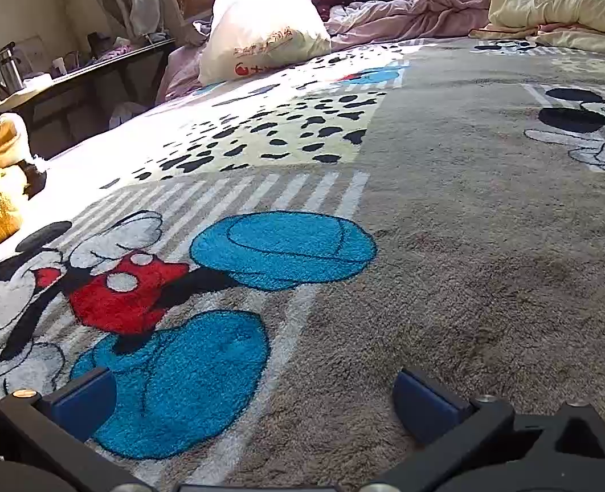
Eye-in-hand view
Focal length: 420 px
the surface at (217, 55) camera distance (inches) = 42.8
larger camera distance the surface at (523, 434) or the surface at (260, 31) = surface at (260, 31)
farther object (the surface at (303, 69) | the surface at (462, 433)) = surface at (303, 69)
